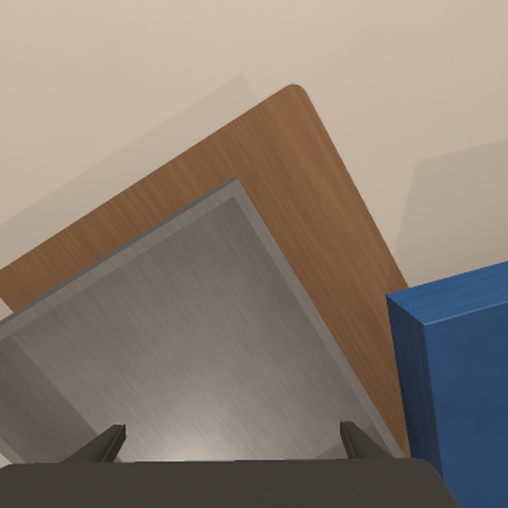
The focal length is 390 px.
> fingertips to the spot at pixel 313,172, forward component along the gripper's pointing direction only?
119 millimeters.
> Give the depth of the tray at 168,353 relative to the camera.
255 millimeters.
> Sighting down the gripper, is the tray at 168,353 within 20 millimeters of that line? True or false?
False.
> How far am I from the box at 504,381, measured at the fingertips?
186 millimeters.
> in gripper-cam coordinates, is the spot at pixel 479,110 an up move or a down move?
Up.
